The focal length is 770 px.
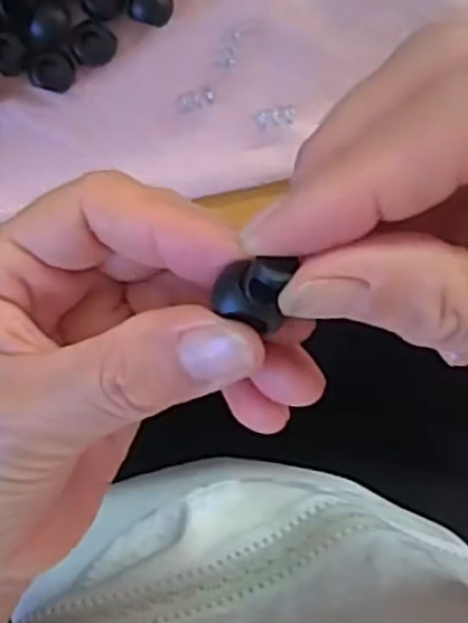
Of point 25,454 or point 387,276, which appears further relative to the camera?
point 25,454

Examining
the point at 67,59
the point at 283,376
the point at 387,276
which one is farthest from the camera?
the point at 67,59

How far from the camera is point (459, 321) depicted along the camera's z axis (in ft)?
0.478

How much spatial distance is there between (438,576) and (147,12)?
227mm

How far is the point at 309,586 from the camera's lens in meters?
0.316

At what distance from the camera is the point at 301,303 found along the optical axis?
14.5 centimetres

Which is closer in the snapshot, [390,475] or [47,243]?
[47,243]

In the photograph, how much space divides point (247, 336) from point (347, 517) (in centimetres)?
19.5

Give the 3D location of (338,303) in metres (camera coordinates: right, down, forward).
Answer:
(0.019, -0.002, 0.146)

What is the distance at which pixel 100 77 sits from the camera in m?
0.260

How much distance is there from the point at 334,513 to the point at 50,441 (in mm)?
189

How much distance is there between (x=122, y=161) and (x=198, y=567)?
0.173m

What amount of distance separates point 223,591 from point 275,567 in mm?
24

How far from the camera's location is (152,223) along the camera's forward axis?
166 millimetres

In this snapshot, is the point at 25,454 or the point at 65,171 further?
the point at 65,171

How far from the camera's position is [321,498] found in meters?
0.343

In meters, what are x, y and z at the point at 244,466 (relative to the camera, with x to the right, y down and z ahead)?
(0.004, 0.073, 0.378)

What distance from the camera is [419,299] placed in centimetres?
14.5

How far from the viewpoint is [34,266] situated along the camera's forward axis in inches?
7.20

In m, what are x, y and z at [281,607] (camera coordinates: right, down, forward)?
(0.017, 0.112, 0.312)

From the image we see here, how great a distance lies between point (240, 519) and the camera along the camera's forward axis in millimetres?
342

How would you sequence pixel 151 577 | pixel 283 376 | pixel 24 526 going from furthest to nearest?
pixel 151 577 → pixel 24 526 → pixel 283 376

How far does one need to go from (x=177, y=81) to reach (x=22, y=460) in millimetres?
146
